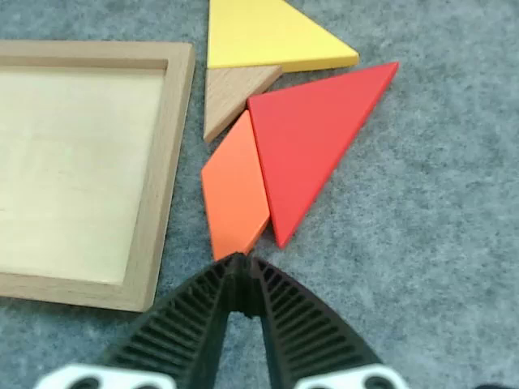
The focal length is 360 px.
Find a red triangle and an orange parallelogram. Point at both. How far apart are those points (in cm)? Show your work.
Red triangle: pixel (308, 138), depth ≈ 15.0 cm
Orange parallelogram: pixel (236, 190), depth ≈ 14.7 cm
Difference across the image ≈ 3.6 cm
Depth difference = 15.0 − 14.7 = 0.3 cm
Distance = √(difference across the image² + depth difference²) = √(3.6² + 0.3²) = 3.6 cm
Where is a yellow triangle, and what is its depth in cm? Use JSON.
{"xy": [268, 33], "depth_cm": 16.9}
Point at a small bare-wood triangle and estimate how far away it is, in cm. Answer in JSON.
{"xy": [228, 92], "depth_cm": 16.2}
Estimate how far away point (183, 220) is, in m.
0.156
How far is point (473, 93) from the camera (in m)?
0.159
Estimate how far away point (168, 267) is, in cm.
15.1
